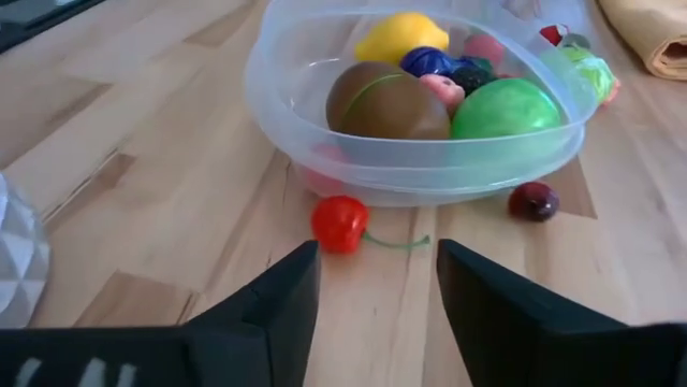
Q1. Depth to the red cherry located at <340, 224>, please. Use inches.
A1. I'd say 6.0 in.

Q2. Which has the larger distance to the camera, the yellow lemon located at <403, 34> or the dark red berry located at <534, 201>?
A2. I think the yellow lemon.

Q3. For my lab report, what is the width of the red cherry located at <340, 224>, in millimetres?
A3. About 24 mm.

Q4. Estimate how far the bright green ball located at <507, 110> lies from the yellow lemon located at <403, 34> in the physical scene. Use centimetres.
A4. It comes to 10.0 cm.

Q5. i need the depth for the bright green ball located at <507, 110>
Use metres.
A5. Roughly 0.164 m.

